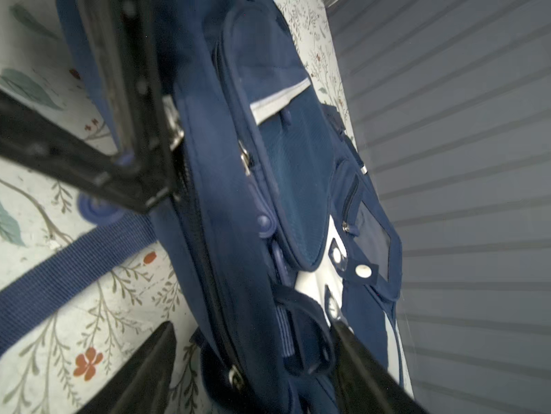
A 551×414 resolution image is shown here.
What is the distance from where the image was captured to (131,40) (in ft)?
0.156

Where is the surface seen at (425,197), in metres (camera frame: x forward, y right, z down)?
(0.472, 0.283, -0.017)

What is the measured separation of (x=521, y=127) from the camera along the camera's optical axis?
1.281ft

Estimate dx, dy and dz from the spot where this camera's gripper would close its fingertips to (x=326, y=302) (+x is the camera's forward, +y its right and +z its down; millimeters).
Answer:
(84, 47, 18)

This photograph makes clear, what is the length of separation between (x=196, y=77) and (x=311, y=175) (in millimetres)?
116

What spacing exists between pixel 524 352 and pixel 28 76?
0.647m

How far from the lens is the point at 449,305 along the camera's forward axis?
448 millimetres

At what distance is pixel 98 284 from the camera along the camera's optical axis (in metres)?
0.133

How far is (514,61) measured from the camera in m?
0.396

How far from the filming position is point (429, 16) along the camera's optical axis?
46.6 cm

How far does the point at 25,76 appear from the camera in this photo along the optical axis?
12.5cm

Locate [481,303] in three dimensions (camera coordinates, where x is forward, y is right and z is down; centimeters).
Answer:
(42.0, 33.7, 14.8)

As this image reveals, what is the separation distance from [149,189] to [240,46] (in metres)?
0.102

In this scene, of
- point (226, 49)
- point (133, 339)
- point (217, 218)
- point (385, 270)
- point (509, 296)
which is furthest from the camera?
point (509, 296)

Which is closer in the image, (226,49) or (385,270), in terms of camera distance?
(226,49)

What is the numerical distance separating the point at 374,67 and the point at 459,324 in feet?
1.643

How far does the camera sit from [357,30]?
0.557 m

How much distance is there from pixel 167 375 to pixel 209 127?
8.7 cm

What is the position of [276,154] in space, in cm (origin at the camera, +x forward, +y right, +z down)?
(15.4, -0.1, -3.3)

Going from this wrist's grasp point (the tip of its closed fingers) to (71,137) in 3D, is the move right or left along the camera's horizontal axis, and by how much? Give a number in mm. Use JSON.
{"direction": "left", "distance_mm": 38}

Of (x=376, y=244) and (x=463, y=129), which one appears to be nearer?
(x=376, y=244)

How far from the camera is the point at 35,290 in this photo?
11.2cm

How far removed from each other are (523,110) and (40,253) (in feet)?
1.964

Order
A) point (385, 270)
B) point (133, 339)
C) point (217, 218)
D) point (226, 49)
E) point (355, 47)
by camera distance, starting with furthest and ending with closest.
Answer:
point (355, 47)
point (385, 270)
point (133, 339)
point (226, 49)
point (217, 218)

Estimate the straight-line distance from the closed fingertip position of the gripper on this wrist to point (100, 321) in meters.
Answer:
0.103

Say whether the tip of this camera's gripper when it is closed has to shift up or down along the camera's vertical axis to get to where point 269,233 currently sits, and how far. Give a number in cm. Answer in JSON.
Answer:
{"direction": "up", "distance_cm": 3.6}

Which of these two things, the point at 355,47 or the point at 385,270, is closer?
the point at 385,270
